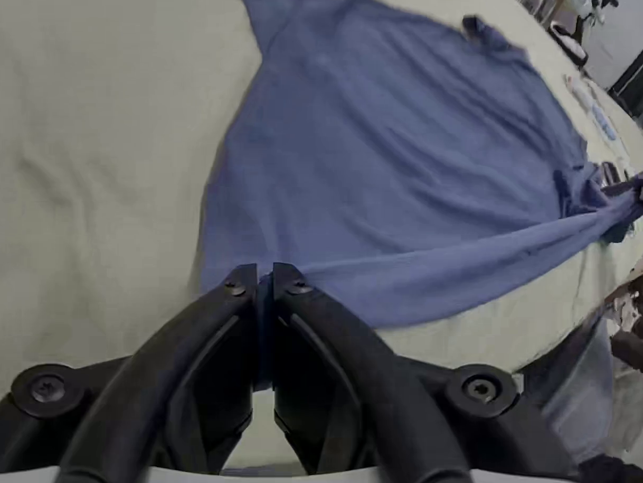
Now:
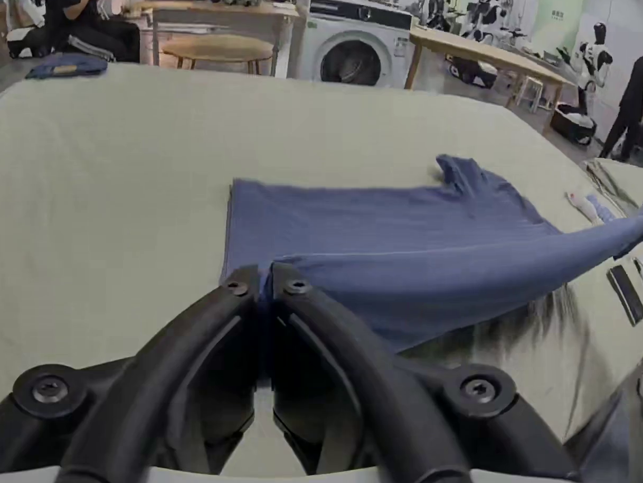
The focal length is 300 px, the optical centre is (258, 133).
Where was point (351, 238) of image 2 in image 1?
[337, 20]
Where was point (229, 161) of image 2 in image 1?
out of view
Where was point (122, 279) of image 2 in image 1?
[54, 41]
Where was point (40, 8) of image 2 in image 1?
out of view
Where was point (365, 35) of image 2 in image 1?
out of view
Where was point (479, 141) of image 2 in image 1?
out of view
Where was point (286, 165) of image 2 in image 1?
out of view
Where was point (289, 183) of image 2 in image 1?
out of view
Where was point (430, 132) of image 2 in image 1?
out of view
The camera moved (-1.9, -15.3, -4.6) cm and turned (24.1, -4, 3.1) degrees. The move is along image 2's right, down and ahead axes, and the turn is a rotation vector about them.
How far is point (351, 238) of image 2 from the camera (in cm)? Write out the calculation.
In image 1: (337, 20)
Lens distortion: too large to triangulate
Estimated depth ~ 43.1 cm
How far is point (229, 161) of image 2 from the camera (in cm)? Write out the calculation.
In image 1: out of view, so can't triangulate
Estimated depth ~ 57.7 cm
